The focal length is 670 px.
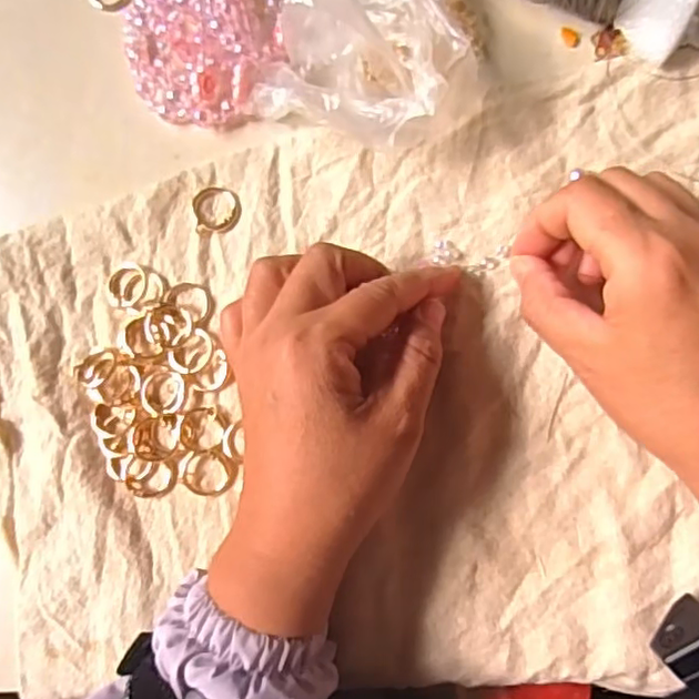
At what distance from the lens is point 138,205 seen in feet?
1.16

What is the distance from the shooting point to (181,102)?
35.0 cm

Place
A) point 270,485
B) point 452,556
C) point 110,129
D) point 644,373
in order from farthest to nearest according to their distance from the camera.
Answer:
point 110,129
point 452,556
point 270,485
point 644,373

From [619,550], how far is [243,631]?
165 millimetres

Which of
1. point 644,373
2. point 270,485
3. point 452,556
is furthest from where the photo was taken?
point 452,556

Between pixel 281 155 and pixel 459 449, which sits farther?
pixel 281 155

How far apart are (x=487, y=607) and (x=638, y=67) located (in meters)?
0.26

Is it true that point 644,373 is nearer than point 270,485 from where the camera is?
Yes

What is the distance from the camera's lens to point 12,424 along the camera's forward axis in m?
0.34

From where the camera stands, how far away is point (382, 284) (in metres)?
0.28

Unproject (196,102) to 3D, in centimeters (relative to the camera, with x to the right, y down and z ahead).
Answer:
(-7.1, -11.8, 35.0)

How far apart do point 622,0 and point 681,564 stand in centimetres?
25.3

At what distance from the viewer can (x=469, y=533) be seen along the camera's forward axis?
294 mm

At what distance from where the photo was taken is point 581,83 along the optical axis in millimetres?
321

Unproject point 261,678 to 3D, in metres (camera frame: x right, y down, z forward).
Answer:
(-0.033, 0.126, 0.249)

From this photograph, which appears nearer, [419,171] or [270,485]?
[270,485]

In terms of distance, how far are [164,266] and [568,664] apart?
0.884 ft

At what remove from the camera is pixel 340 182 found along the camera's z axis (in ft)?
1.11

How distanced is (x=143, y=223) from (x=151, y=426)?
10.1 centimetres

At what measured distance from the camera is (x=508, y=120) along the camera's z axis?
1.070 feet

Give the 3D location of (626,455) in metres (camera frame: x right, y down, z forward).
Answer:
(0.128, 0.049, 0.290)

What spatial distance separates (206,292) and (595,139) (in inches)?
7.93

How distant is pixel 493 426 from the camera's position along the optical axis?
30.1 centimetres
